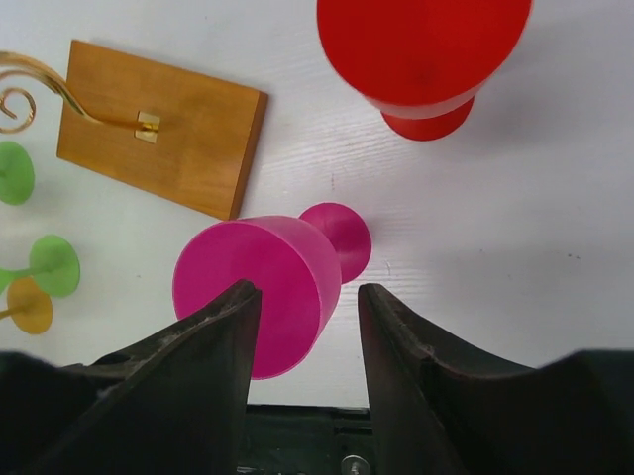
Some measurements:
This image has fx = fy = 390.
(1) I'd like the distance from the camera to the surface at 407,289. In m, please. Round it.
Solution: It's roughly 0.34 metres from the lens.
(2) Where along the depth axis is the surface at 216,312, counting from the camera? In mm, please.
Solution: Maybe 101 millimetres.
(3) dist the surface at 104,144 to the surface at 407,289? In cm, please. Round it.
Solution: Best guess: 33 centimetres.
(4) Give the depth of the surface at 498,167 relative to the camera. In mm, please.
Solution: Close to 307 millimetres.
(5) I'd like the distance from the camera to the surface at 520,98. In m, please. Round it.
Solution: Somewhere near 0.30 metres.
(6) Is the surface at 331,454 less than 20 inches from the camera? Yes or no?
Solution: yes
